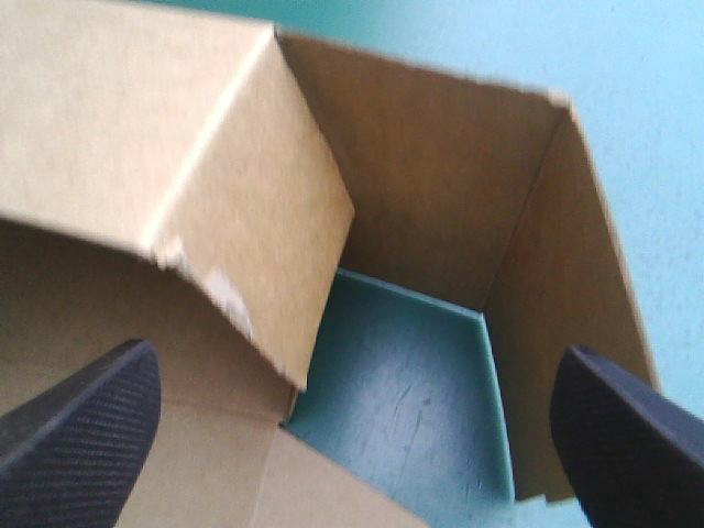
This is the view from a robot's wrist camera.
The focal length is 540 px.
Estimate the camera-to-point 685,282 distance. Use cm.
around 34.4 centimeters
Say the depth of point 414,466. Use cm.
around 29.9 centimeters
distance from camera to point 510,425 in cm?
around 29.7 centimeters
